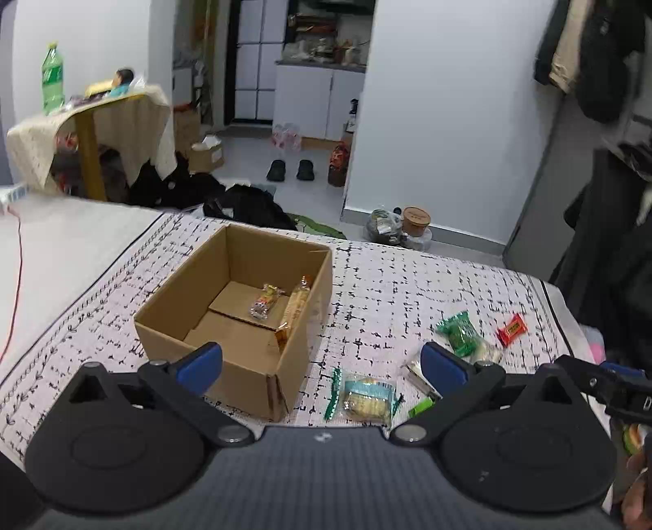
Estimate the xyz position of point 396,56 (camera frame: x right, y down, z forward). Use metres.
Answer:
(0.315, -0.914, 1.016)

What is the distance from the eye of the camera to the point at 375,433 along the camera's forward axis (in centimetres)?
5.9

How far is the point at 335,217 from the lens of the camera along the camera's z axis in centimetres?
156.0

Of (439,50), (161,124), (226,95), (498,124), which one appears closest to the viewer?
(161,124)

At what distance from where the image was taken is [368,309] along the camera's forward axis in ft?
1.43

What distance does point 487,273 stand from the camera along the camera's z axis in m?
0.51

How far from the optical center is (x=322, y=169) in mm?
2059

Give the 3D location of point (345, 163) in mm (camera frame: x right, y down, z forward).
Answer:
(139, -656, 1736)

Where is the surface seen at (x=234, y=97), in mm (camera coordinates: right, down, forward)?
(-933, -1868, 2748)

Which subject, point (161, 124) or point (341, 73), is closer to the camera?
point (161, 124)

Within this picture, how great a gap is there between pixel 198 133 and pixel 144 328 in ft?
6.60

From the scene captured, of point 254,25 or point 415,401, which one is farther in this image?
point 254,25

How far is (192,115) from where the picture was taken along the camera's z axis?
1701 mm

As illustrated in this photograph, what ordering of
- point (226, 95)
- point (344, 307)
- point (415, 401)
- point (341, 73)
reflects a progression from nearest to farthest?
point (415, 401)
point (344, 307)
point (341, 73)
point (226, 95)

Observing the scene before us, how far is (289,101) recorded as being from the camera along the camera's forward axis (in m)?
2.27

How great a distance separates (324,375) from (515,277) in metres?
0.42

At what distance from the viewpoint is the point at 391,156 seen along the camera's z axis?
1.31 meters

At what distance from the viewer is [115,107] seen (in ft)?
2.96

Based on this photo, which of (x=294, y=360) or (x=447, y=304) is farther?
(x=447, y=304)

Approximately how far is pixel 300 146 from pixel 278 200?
94.0cm

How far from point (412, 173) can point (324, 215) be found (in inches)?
19.84

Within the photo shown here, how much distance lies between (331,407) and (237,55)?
331.2cm

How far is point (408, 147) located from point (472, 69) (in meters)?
0.49
